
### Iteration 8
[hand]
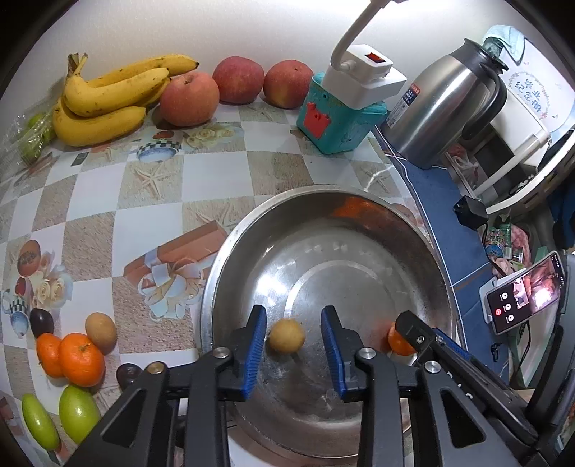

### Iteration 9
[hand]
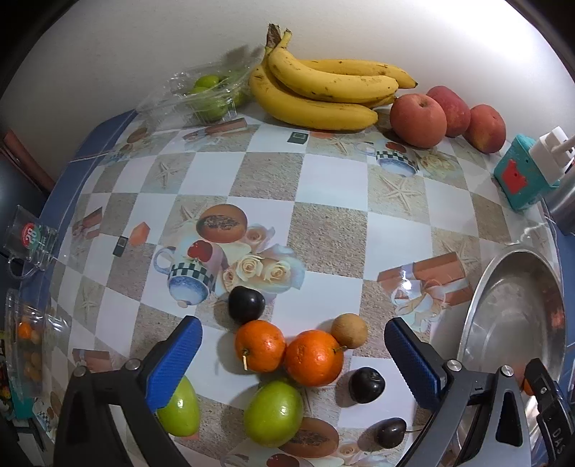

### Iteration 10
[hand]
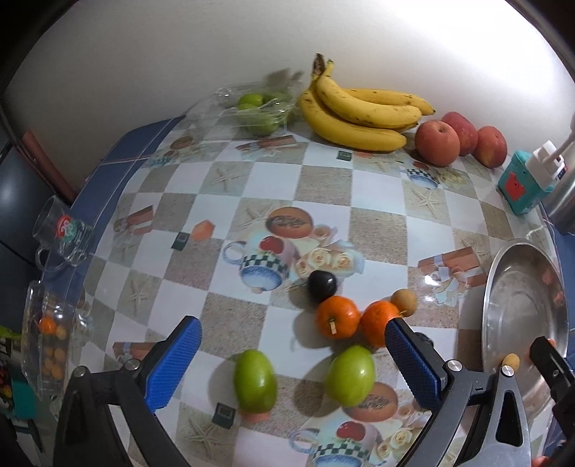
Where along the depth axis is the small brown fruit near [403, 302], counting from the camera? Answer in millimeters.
170 mm
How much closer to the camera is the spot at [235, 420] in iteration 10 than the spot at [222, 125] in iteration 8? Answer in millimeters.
70 mm
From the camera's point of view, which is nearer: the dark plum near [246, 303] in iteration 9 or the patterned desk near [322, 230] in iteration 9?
the dark plum
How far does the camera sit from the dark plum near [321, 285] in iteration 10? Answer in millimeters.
187 mm
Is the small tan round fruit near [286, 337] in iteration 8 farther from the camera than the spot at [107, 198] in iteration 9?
no
